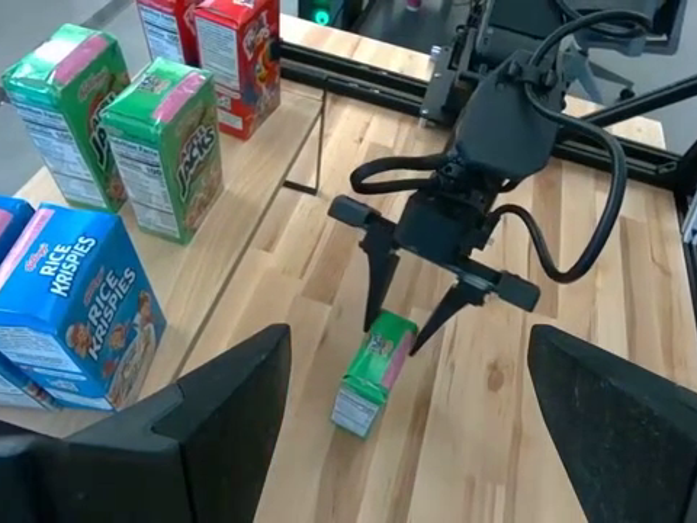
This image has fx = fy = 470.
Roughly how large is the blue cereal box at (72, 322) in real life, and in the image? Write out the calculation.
Physical size ≈ 9.0 cm
Edges: (36, 379), (128, 239)
Apparent size = √((128 - 36)² + (379 - 239)²) = 168 px
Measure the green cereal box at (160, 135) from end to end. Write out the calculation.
Physical size ≈ 13.4 cm
Edges: (155, 58), (168, 238)
Apparent size = √((168 - 155)² + (238 - 58)²) = 180 px
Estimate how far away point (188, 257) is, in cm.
38.1
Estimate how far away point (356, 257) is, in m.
0.588
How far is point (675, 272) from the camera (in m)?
0.651
